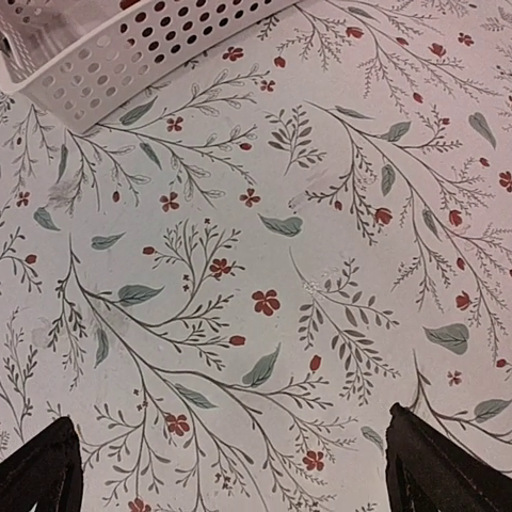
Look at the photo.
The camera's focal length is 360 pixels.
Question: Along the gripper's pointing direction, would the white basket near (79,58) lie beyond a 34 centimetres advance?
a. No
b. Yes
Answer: a.

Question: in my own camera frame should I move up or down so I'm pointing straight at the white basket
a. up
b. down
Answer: a.

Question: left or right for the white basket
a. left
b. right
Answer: a.

